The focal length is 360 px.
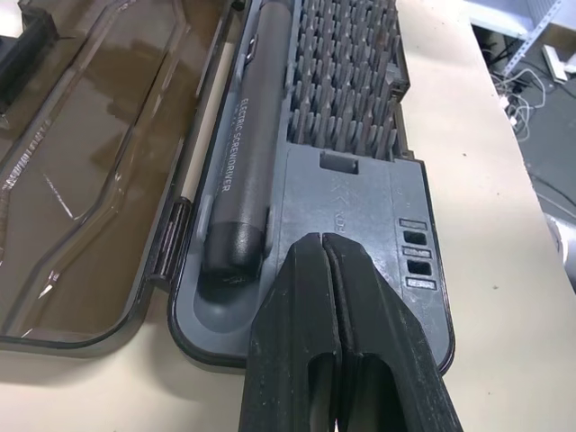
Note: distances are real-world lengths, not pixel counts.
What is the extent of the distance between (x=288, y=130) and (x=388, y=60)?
6.9cm

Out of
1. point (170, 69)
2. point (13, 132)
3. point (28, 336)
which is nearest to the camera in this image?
point (28, 336)

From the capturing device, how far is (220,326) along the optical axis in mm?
92

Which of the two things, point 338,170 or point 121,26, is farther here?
point 121,26

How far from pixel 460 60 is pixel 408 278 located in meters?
0.173

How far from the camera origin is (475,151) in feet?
0.569

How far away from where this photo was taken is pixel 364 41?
0.538 feet

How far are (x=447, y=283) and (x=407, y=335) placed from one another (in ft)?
0.265

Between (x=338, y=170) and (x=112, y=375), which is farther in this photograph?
(x=338, y=170)

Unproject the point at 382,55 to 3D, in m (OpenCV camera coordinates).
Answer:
(0.044, -0.075, 0.162)

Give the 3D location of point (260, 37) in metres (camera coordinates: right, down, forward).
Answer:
(-0.011, -0.072, 0.142)

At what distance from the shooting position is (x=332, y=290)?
6.9 cm

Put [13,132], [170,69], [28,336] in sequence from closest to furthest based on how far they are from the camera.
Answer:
[28,336], [13,132], [170,69]

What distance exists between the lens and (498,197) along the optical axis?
0.160 metres

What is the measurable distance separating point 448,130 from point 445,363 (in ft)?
0.406

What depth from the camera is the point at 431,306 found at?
0.337 ft

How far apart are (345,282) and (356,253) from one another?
1.5 centimetres

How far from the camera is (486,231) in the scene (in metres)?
0.148

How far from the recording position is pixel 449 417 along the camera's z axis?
5.0 cm

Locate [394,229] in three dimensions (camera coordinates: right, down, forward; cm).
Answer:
(3.5, 0.4, 11.4)

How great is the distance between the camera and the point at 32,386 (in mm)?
91

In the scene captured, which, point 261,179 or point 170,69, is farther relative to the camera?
point 170,69
